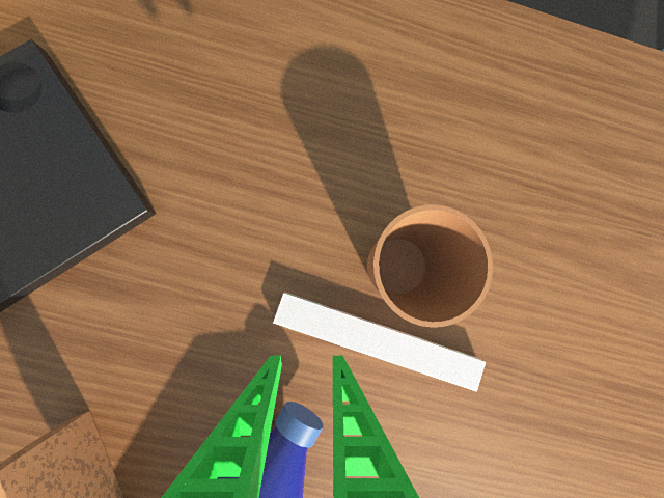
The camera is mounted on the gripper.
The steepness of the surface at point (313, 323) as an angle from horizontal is 0 degrees.
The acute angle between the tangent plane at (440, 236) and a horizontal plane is 82 degrees.
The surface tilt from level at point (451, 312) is 81 degrees.
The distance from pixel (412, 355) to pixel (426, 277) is 5.9 cm.
